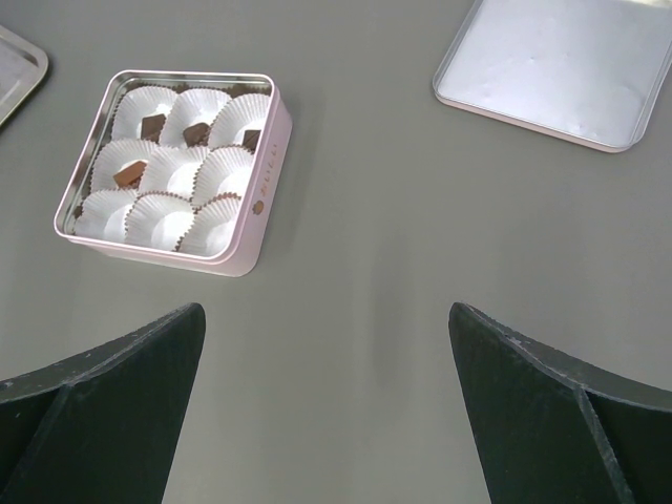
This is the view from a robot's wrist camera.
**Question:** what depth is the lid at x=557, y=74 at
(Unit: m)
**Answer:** 0.375m.

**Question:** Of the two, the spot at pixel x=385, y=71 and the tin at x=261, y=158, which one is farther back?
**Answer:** The spot at pixel x=385, y=71.

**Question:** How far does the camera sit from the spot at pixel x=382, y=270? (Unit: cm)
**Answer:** 35.4cm.

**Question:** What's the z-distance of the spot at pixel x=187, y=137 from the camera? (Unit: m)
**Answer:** 0.416m.

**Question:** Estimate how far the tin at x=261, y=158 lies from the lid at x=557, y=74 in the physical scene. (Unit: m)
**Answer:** 0.281m.

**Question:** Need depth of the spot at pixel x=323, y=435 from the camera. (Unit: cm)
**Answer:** 32.3cm.

